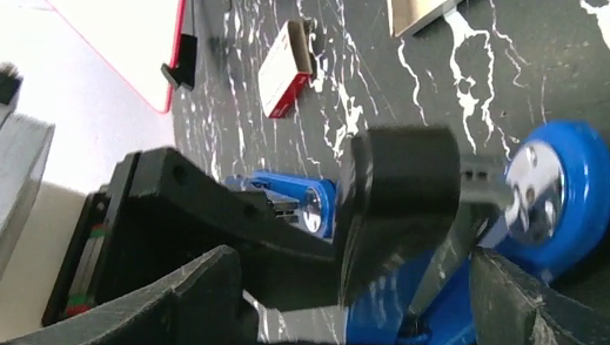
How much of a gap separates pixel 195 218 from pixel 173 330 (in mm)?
77

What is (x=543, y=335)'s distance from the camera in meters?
0.080

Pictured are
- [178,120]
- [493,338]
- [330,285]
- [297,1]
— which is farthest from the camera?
[178,120]

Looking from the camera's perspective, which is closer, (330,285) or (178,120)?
(330,285)

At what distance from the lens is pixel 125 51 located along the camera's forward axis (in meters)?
0.655

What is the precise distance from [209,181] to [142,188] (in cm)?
2.4

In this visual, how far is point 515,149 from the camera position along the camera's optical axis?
0.559 feet

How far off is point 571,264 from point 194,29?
1.965ft

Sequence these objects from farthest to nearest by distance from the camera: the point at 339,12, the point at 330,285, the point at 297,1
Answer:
the point at 297,1 > the point at 339,12 > the point at 330,285

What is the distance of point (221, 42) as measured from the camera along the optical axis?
554 millimetres

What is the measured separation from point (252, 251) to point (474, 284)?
0.086 metres

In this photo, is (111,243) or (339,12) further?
(339,12)

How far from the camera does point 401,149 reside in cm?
13.1

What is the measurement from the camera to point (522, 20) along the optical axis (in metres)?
0.166

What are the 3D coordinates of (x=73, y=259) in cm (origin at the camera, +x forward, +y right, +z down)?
(16.7, -7.1, 2.7)

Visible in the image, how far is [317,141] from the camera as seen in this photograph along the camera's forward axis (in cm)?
33.2

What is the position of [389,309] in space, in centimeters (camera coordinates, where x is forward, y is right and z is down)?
(17.0, 2.9, 4.7)

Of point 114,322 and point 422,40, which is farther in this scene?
point 422,40

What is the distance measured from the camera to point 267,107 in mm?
385

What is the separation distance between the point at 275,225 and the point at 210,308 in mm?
73

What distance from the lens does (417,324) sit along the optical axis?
0.605 feet

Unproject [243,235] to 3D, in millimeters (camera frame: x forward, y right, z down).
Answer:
(188, -21, 23)
